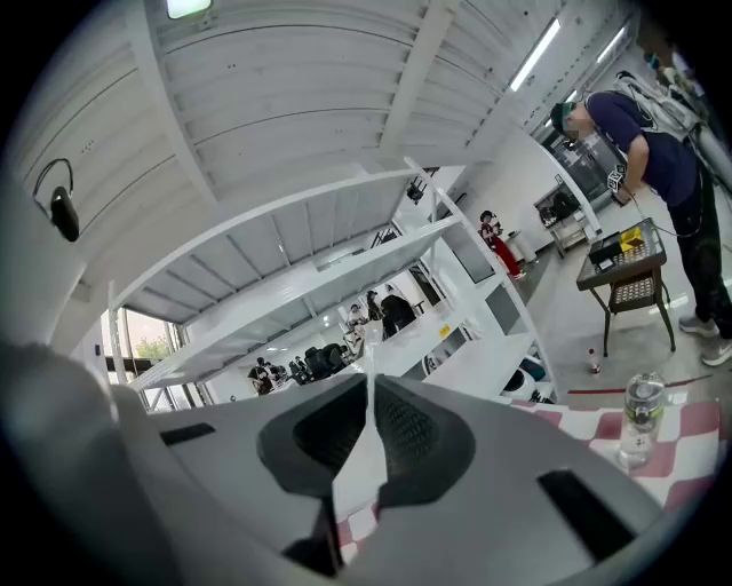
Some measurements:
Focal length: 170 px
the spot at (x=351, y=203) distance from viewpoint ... 38.4 inches
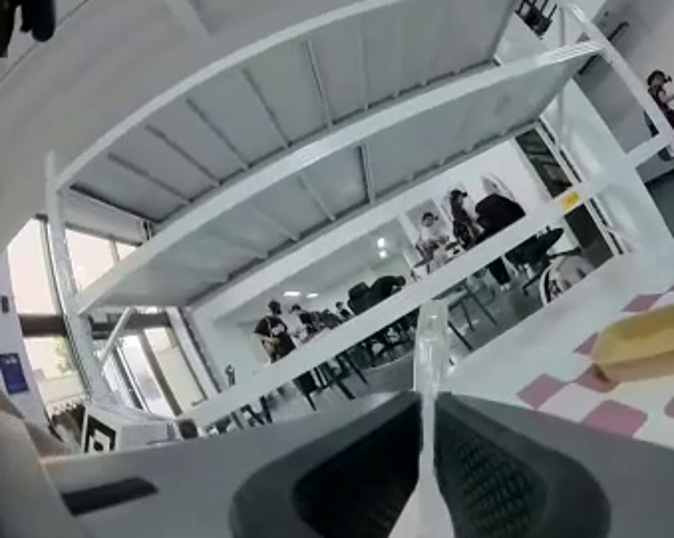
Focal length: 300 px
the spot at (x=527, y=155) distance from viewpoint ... 116.3 inches
